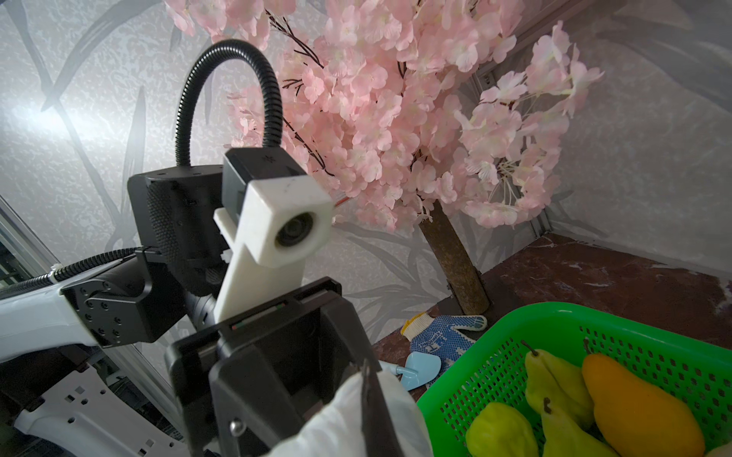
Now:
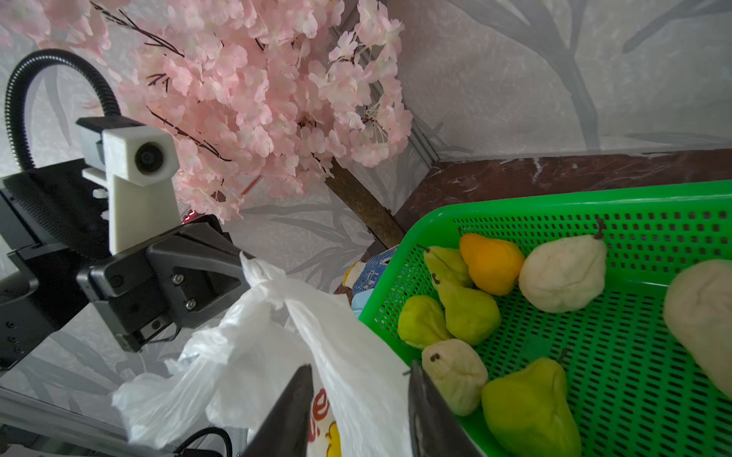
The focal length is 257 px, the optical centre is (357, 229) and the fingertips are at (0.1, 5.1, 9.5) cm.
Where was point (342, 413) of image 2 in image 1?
out of view
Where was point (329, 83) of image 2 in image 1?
[478, 127]
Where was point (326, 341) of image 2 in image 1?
out of view
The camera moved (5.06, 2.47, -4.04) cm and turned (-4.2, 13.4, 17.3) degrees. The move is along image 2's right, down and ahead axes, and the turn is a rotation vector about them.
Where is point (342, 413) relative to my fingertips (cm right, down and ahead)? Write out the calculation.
Match in image 1: out of view, so can't triangulate
Depth by eye ≈ 12.4 cm
Right of the camera ≈ -0.7 cm
Down from the camera ≈ 8.3 cm
Offset = (right, down, depth) - fingertips = (-0.7, 8.3, 12.4) - (0.1, 5.1, 9.5) = (-0.8, 3.2, 2.9) cm
Would closing now pinch that exact spot? no
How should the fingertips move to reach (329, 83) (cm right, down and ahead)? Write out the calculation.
Match in image 1: (478, 127)
Lens distortion: small
Corrected for the turn = (478, 127) rotated by (4.2, -13.4, -17.3) degrees = (378, 90)
Shift in x = 378 - 329 = 49 px
Pixels from centre = 378 - 357 = 21 px
Depth = (focal length · move right - pixels from centre · move ahead) / shift = (257 · 5.06 - 21 · (-4.04)) / 49 = (1300.42 - (-84.84)) / 49 = 1385.26 / 49 = 28.3 cm
Right of the camera ≈ -3.1 cm
Down from the camera ≈ -15.1 cm
Offset = (right, down, depth) - fingertips = (-3.1, -15.1, 28.3) - (0.1, 5.1, 9.5) = (-3.2, -20.2, 18.8) cm
Would closing now pinch that exact spot? no
